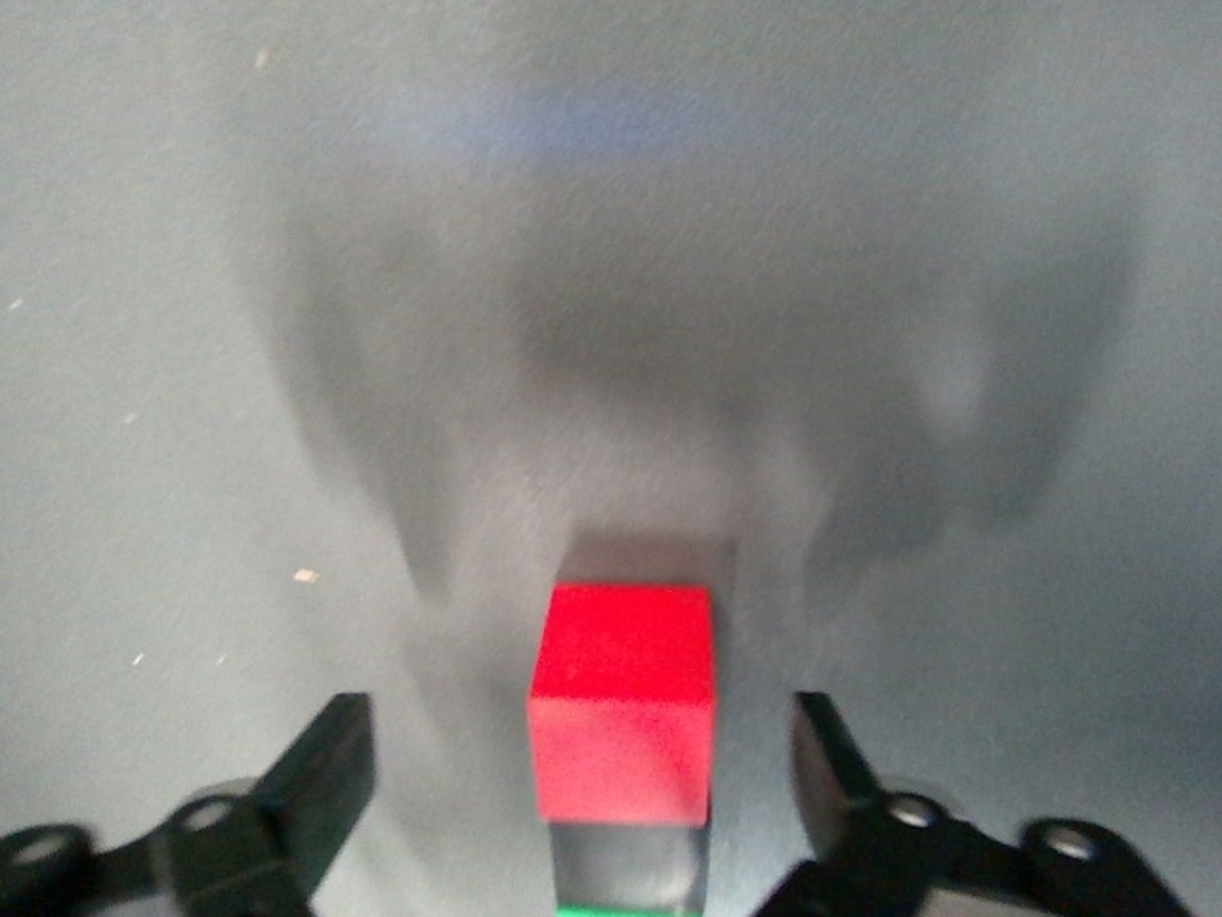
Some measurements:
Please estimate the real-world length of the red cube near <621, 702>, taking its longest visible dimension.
about 1.9 inches
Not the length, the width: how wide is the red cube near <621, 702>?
about 1.4 inches
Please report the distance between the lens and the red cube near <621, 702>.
about 5.5 inches
